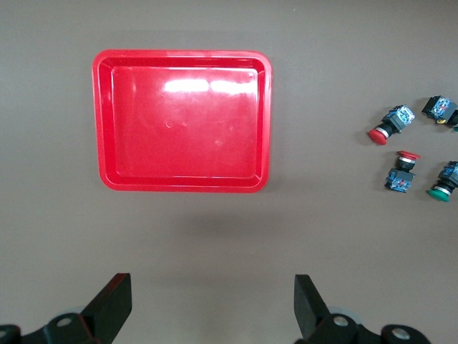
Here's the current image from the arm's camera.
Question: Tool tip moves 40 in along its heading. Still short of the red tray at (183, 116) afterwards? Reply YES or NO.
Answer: NO

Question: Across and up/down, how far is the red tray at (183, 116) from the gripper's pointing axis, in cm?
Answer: 8 cm left; 14 cm up

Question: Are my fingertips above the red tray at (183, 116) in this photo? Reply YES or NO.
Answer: NO

